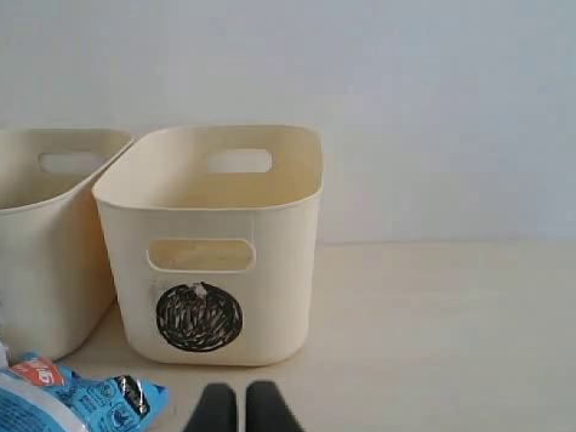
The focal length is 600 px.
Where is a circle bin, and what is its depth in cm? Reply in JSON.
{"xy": [193, 212], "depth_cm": 41.1}
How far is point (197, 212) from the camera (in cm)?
41.1
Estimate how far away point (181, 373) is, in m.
0.487
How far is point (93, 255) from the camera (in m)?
0.514
